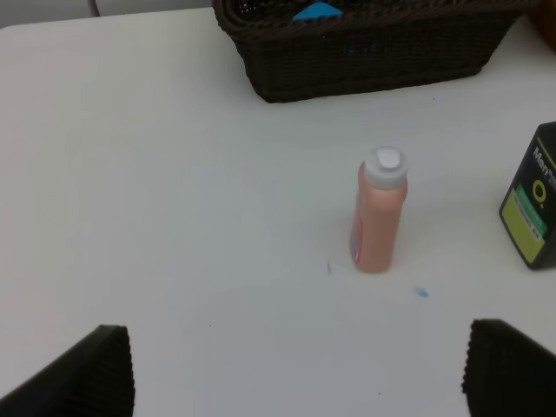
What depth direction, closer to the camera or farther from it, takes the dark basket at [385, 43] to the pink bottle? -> Closer
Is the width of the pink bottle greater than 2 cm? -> Yes
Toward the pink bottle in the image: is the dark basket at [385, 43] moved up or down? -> Down
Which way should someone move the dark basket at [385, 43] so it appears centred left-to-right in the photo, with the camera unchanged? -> Left
